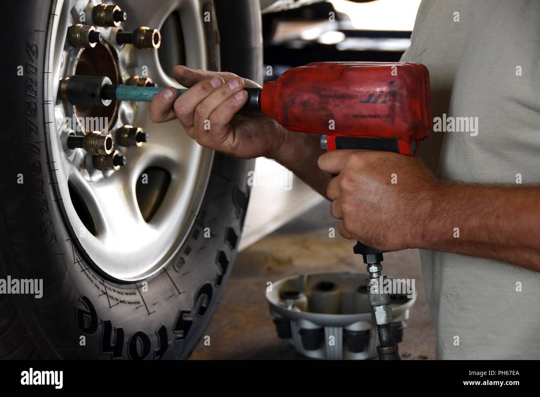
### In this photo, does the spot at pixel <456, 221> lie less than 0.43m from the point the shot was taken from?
no

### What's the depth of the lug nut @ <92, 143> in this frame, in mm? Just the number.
1066

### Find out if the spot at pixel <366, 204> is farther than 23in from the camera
yes

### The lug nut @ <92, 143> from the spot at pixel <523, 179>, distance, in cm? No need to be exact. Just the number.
49

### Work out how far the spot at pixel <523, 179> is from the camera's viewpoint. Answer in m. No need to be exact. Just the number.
0.94

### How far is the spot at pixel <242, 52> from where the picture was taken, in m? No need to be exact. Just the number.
1.34

